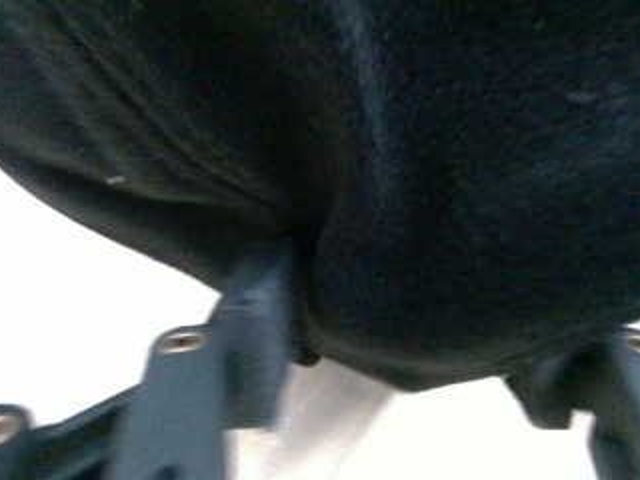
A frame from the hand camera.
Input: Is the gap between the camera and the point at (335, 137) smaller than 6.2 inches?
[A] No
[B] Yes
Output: B
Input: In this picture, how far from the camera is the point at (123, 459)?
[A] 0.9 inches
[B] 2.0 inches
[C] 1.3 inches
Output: B
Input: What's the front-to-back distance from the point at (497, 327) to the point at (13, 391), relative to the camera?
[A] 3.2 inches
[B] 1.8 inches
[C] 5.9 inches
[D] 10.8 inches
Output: C
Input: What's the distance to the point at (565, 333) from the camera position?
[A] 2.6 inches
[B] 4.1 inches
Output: A
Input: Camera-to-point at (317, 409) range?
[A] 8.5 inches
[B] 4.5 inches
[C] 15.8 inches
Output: A
